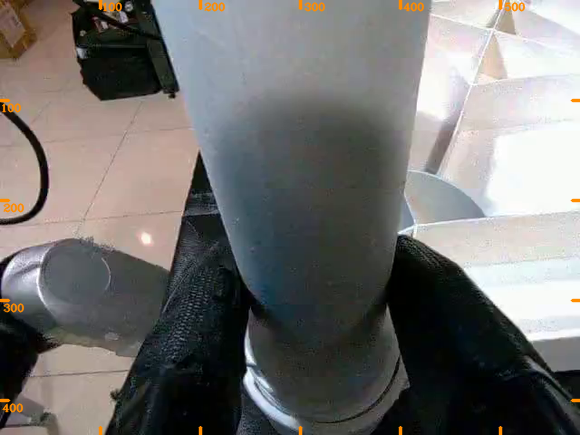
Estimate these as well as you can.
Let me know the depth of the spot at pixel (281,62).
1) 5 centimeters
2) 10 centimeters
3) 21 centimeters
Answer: 1
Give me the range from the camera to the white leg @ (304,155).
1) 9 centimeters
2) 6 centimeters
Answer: 2
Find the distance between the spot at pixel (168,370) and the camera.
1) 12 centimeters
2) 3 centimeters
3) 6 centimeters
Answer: 3
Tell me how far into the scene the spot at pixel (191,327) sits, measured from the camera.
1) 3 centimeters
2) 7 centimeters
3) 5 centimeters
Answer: 2
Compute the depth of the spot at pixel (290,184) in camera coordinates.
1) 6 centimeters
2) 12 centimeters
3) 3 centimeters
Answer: 1
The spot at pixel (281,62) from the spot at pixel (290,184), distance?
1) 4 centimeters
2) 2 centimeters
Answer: 2
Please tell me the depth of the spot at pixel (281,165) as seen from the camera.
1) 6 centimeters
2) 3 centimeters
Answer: 1
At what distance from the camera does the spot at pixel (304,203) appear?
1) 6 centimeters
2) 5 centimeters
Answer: 1
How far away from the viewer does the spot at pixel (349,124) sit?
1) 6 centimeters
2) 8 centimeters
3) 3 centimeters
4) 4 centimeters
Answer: 1
